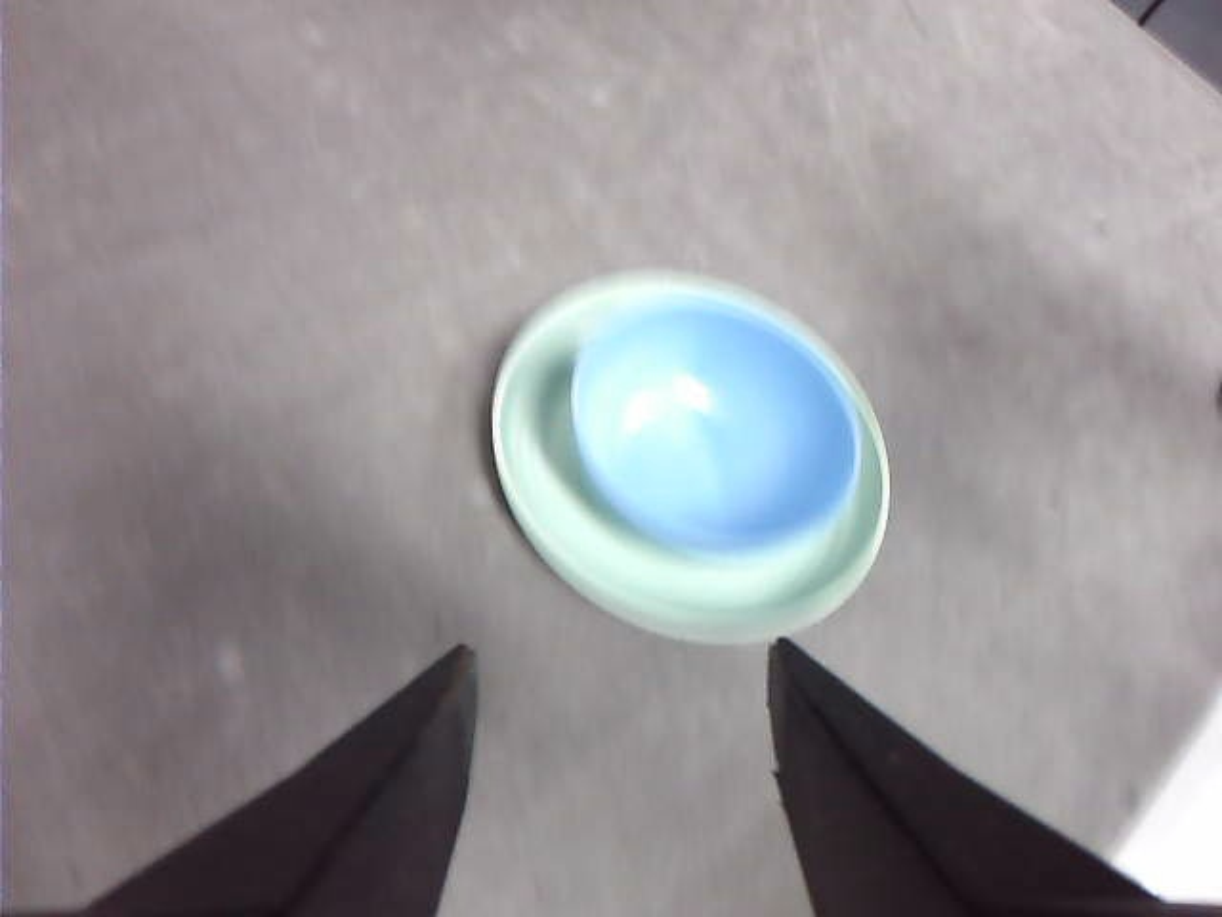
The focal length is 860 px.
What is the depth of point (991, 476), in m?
0.489
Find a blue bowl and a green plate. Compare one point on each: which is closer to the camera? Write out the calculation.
Blue bowl: pixel (711, 426), depth: about 45.1 cm
Green plate: pixel (650, 583), depth: about 39.7 cm
Compare the depths: 39.7 < 45.1
Answer: green plate
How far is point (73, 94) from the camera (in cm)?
45.8
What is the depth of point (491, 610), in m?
0.376
